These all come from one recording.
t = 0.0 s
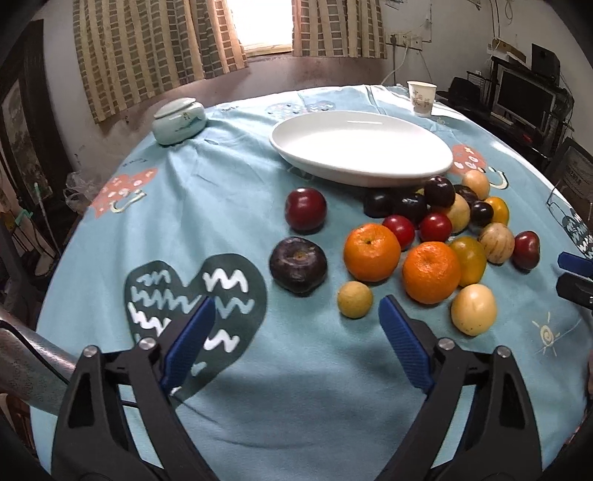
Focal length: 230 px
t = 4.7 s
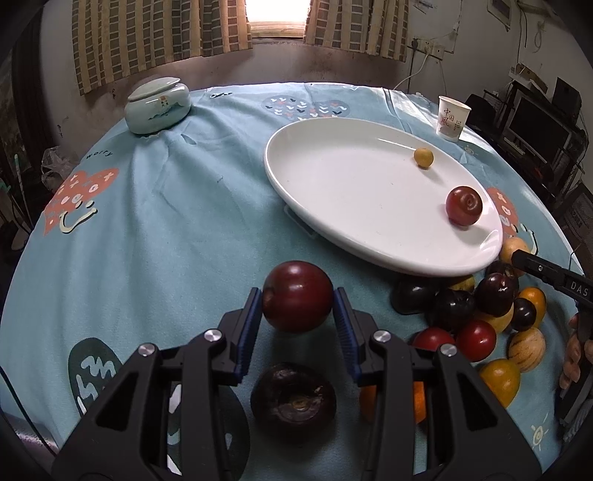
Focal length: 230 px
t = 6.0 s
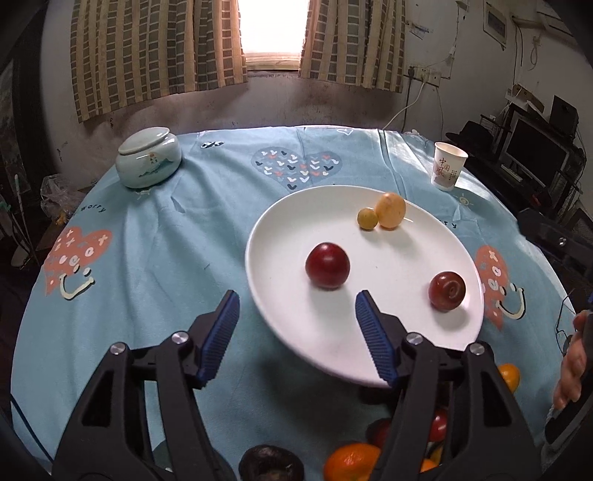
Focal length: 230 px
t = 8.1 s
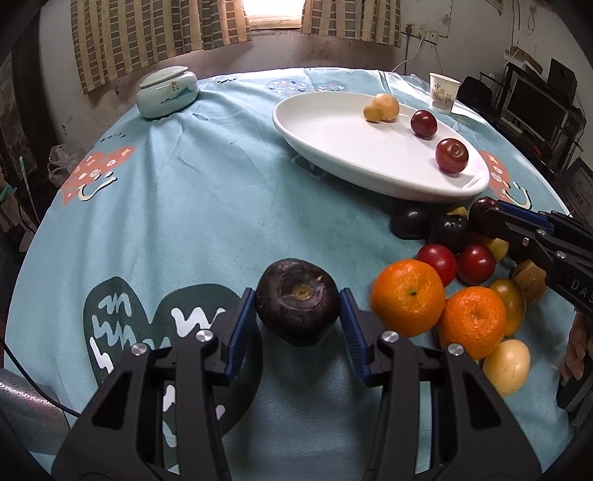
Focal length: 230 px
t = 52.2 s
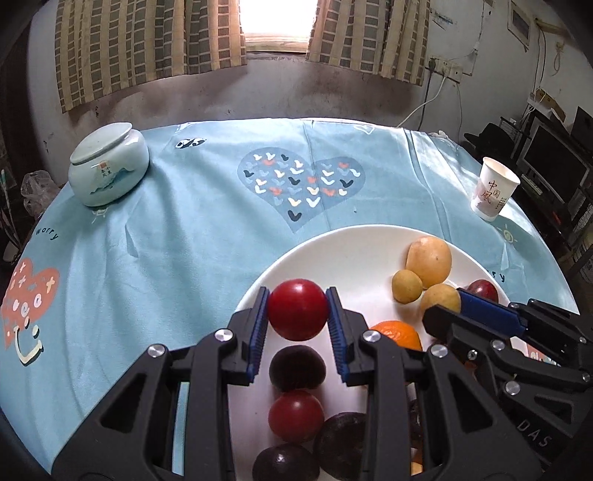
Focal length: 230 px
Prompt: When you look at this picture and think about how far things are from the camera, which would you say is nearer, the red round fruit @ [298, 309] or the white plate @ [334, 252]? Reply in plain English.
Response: The red round fruit, I think.

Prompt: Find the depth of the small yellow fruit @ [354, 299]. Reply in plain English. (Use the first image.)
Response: The small yellow fruit @ [354, 299] sits about 14.2 centimeters away.

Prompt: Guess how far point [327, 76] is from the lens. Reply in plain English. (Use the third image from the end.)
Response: 74.8 centimeters or so.

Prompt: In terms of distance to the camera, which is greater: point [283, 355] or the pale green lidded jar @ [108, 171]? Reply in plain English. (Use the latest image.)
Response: My answer is the pale green lidded jar @ [108, 171].

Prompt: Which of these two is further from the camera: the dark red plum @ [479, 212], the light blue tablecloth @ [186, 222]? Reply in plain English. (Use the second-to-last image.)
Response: The light blue tablecloth is the more distant one.

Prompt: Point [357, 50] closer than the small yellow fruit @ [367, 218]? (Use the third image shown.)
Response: No

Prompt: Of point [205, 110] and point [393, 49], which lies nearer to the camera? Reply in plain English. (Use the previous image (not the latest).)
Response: Point [205, 110].

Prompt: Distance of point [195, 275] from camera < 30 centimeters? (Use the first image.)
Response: Yes

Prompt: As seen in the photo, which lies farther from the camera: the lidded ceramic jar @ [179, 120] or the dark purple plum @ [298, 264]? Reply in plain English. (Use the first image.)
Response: the lidded ceramic jar

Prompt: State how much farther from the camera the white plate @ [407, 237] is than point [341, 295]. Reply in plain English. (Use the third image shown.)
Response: Around 6.5 centimeters, I think.

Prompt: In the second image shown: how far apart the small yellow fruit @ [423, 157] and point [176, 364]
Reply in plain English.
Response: Estimated: 31.6 centimeters.

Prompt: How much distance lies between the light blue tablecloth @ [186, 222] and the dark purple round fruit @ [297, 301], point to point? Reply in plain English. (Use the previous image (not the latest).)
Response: Just about 12.0 centimeters.

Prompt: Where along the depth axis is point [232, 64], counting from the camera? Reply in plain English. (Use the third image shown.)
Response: Close to 68.5 centimeters.

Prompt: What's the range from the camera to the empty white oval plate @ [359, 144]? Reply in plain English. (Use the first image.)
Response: That's 32.2 centimeters.

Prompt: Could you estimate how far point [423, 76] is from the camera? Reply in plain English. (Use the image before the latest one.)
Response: Depth: 88.4 centimeters.

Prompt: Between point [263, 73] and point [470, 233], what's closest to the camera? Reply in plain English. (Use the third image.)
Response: The closer one is point [470, 233].

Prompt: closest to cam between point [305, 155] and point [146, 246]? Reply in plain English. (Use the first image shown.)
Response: Point [146, 246], by the look of it.

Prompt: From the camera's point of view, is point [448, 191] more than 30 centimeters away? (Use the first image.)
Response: No

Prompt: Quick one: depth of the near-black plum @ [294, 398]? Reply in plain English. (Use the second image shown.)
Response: I'd say 9.2 centimeters.

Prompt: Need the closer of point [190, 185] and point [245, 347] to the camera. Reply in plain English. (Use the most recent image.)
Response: That would be point [245, 347].

